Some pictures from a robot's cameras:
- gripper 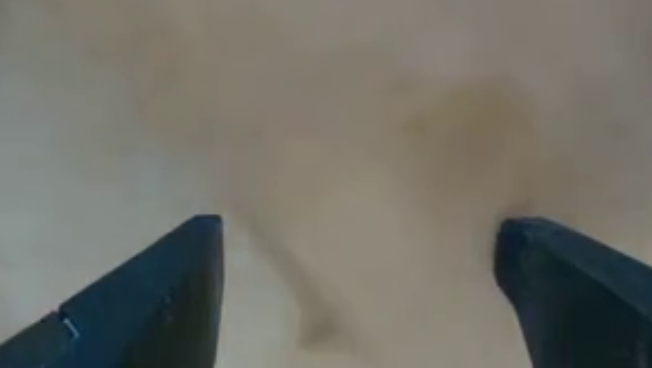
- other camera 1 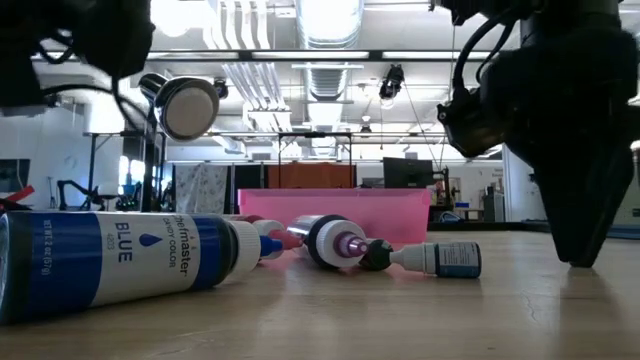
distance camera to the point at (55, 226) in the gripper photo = 120 mm
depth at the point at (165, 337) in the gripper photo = 76 mm
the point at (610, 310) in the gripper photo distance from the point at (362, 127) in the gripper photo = 40 mm
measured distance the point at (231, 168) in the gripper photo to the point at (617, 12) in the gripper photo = 58 mm
